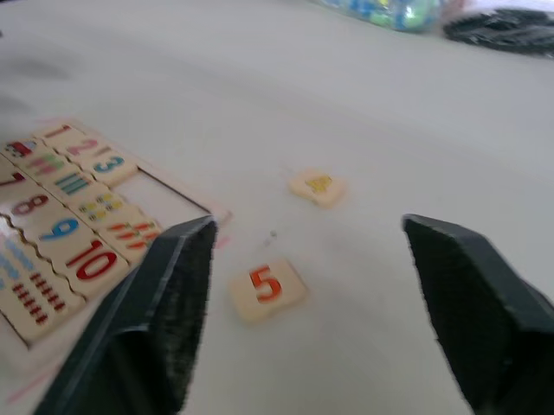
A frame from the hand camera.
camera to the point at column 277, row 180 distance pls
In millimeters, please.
It's roughly 242 mm from the lens.
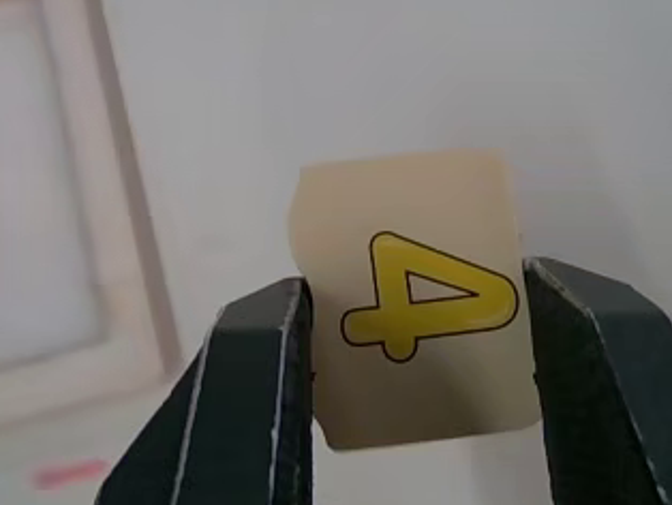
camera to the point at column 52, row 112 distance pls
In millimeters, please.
It's roughly 156 mm from the lens.
